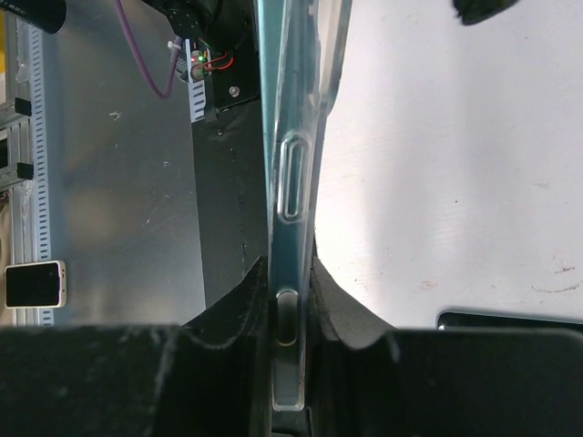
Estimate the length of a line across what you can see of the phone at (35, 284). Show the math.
Physical size ≈ 7.4 cm
Edges: (35, 263), (36, 306)
Size in pixels = √((36 - 35)² + (306 - 263)²) = 43 px
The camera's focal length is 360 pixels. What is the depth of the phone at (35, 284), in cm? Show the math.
Distance = focal length · physical size / size in pixels = 360 · 7.4 / 43 = 62.0 cm
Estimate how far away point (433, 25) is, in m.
0.369
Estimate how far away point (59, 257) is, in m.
0.599
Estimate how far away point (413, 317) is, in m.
0.359
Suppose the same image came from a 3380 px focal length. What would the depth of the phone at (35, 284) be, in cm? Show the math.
Distance = focal length · physical size / size in pixels = 3380 · 7.4 / 43 = 581.7 cm
